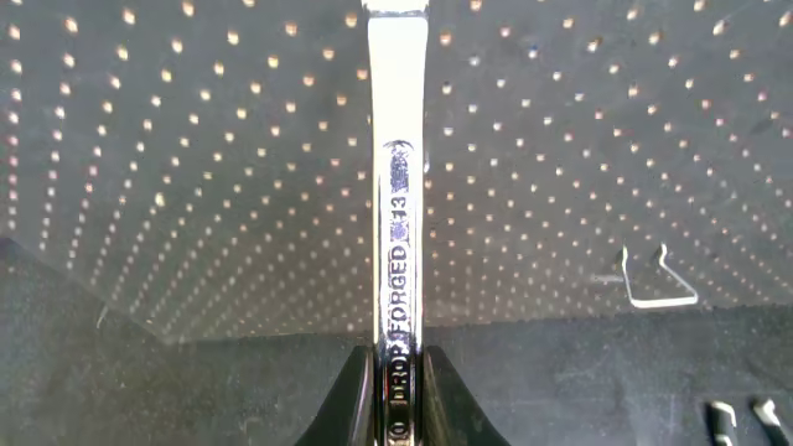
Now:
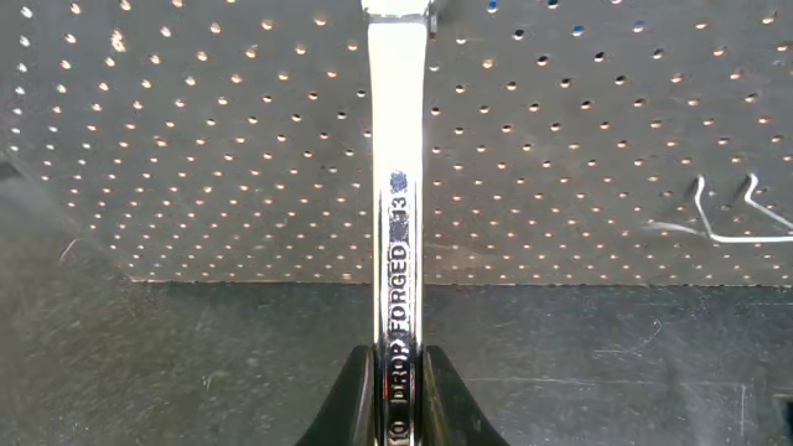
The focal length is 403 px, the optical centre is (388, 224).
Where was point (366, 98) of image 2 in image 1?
[357, 220]
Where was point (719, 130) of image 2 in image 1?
[631, 221]
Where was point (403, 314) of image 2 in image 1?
moved
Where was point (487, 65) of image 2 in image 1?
[449, 195]
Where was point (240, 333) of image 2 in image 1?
[266, 382]
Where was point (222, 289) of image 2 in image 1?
[245, 343]
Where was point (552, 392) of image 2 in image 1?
[524, 413]
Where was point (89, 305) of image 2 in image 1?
[131, 367]
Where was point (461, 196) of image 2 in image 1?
[439, 271]
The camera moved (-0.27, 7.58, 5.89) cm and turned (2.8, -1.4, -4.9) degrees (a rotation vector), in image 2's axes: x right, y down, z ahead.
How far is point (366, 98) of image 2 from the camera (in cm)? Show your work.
In image 1: (357, 220)
Lens distortion: small
With the camera's turn undone = (357, 220) rotated by (-2.8, 1.4, 4.9) degrees = (366, 237)
Disparity in y = 237 - 98 = 139 px
Pixels from centre = 237 - 224 = 13 px
Depth = (focal length * move down - pixels from centre * move ahead) / disparity = (403 * 7.58 - 13 * 5.89) / 139 = (3054.74 - 76.57) / 139 = 2978.17 / 139 = 21.4 cm
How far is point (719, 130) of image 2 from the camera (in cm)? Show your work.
In image 1: (631, 221)
Lens distortion: small
With the camera's turn undone = (631, 221) rotated by (-2.8, 1.4, 4.9) degrees = (644, 262)
Disparity in y = 262 - 130 = 132 px
Pixels from centre = 262 - 224 = 38 px
Depth = (focal length * move down - pixels from centre * move ahead) / disparity = (403 * 7.58 - 38 * 5.89) / 132 = (3054.74 - 223.82) / 132 = 2830.92 / 132 = 21.4 cm
